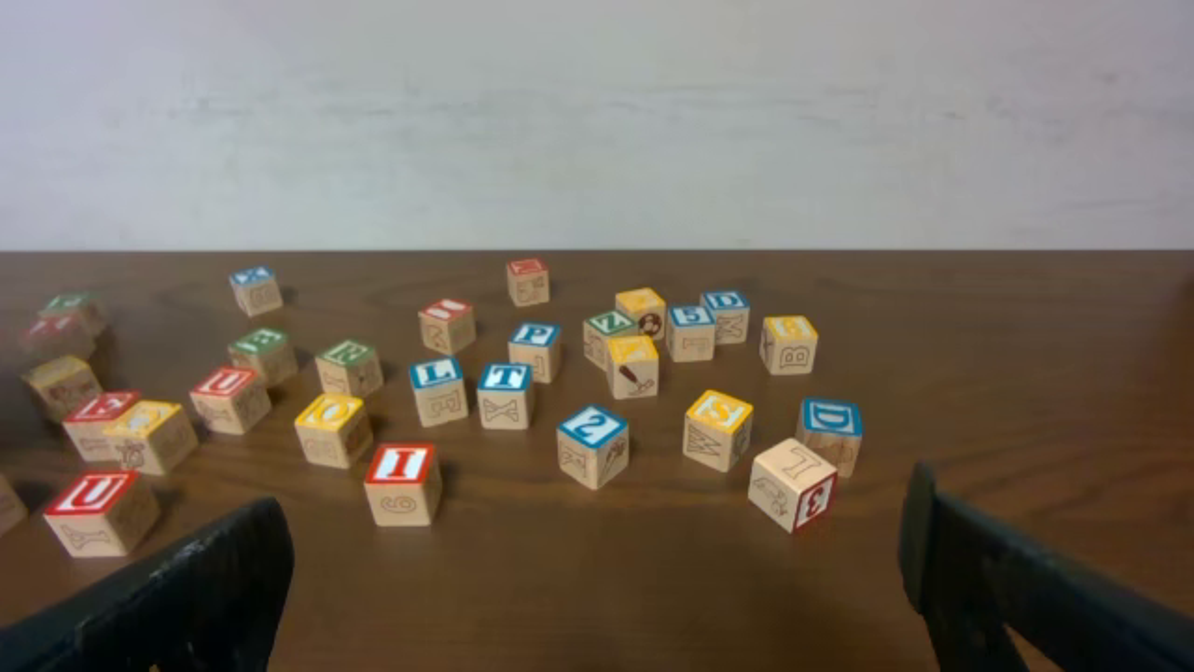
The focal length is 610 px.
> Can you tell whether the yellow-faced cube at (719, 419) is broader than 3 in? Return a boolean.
false
